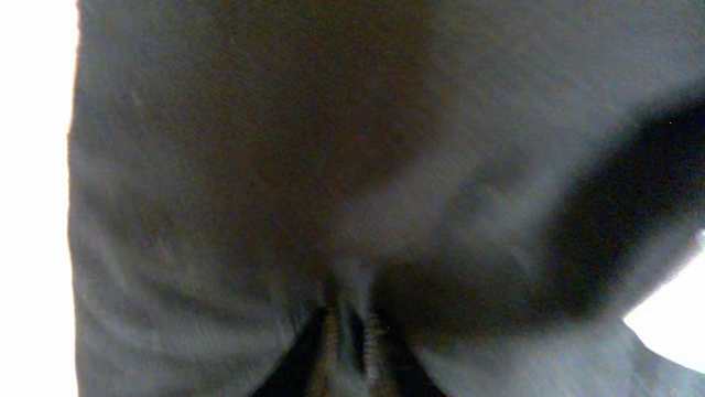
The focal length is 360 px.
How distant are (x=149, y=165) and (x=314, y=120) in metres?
0.05

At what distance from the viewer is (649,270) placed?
100 millimetres

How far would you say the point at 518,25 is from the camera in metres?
0.08

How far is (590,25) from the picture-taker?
81 millimetres

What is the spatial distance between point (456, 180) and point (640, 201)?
0.05 metres

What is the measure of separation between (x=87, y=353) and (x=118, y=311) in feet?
0.09

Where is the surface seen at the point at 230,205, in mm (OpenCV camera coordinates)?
(-37, 2, 107)

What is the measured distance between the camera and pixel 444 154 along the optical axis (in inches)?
3.78

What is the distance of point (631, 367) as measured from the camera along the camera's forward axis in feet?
0.36

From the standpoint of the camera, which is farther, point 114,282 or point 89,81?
point 114,282

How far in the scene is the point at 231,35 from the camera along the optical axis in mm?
90

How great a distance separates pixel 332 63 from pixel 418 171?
0.04 meters

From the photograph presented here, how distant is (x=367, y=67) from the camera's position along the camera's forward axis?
0.09 meters

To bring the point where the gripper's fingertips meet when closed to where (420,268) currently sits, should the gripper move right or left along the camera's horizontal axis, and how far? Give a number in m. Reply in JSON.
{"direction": "right", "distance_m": 0.021}

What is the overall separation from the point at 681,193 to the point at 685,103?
23mm

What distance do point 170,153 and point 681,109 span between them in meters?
0.13

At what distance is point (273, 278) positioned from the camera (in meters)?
0.11

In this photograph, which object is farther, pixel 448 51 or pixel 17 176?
pixel 17 176

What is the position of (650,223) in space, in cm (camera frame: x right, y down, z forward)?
(8.1, 0.7, 9.7)

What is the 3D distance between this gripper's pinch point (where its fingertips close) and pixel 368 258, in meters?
0.02

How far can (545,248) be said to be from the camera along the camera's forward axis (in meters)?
0.11

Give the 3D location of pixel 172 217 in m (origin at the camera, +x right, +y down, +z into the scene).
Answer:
(-0.056, 0.006, 0.110)

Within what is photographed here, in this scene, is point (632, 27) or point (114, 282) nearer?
point (632, 27)

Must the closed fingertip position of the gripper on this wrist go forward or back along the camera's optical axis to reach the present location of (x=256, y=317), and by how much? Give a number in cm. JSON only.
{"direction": "forward", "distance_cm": 2.0}

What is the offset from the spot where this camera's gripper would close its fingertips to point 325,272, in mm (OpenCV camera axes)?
(-8, -12, 12)
